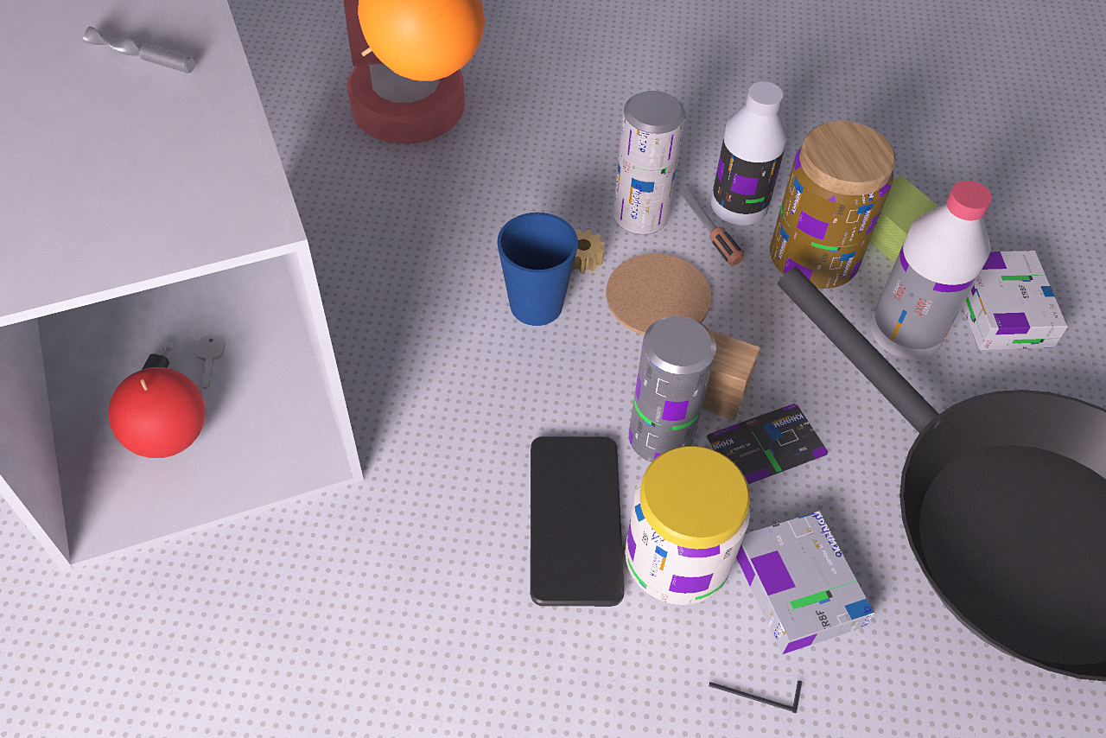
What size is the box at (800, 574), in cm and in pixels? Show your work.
Physical size ≈ 9.2 cm
Edges: (776, 523), (830, 638)
Size in pixels = √((830 - 776)² + (638 - 523)²) = 127 px
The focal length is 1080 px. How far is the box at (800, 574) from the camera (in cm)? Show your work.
Depth = focal length · physical size / size in pixels = 1080 · 9.2 / 127 = 78.2 cm
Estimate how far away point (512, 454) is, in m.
0.88
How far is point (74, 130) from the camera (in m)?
0.68
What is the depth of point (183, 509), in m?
0.83
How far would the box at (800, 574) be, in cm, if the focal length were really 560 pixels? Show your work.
Depth = focal length · physical size / size in pixels = 560 · 9.2 / 127 = 40.6 cm
